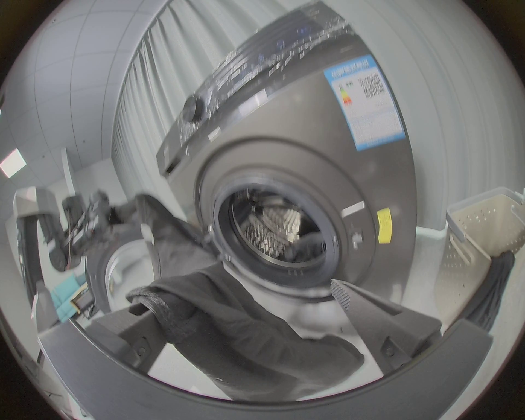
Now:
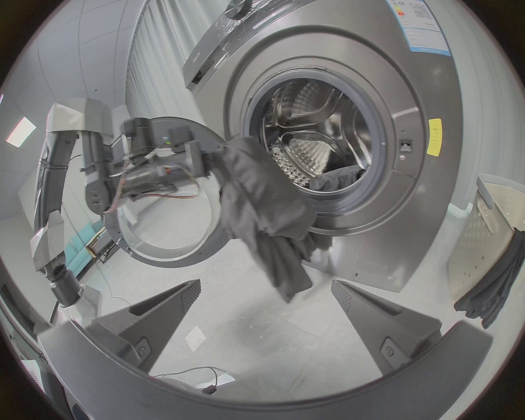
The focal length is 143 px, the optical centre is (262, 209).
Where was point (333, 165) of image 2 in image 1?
[306, 227]
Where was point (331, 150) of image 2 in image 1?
[301, 216]
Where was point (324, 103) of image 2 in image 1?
hidden
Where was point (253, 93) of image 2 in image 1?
[217, 193]
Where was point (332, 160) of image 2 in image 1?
[304, 223]
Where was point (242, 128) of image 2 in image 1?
[213, 220]
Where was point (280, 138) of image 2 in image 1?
[253, 208]
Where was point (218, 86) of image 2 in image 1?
[187, 181]
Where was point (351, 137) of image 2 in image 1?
hidden
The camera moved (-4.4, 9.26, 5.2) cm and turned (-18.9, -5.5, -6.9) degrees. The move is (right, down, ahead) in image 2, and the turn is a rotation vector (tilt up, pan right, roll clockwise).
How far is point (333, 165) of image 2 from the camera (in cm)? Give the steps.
In image 1: (306, 227)
Lens distortion: too large to triangulate
Depth ≈ 53.6 cm
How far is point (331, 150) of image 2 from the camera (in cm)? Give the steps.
In image 1: (301, 216)
Lens distortion: too large to triangulate
Depth ≈ 50.0 cm
